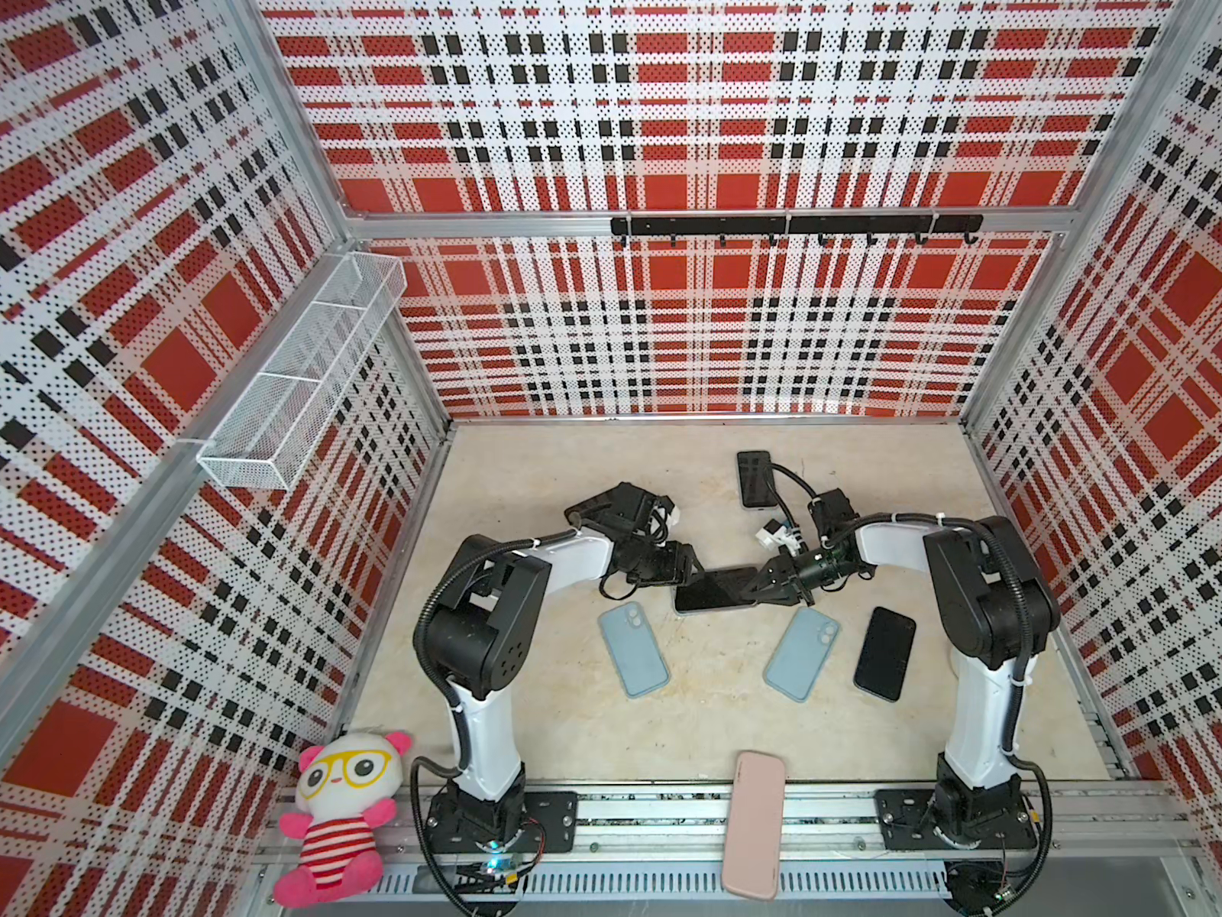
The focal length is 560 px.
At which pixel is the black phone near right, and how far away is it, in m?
(884, 654), 0.898 m
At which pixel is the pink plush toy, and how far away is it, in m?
(347, 785), 0.719 m
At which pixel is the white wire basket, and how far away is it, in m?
(266, 441), 0.694 m
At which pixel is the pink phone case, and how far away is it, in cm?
(754, 827), 72.9 cm
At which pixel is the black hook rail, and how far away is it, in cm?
(720, 226), 88.3 cm
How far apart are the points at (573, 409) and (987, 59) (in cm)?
93.3
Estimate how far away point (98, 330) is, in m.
0.55
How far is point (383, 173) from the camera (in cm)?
87.0
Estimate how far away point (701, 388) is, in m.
1.25
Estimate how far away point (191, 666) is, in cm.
63.9
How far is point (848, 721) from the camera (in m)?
0.84
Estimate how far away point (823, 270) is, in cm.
101.1
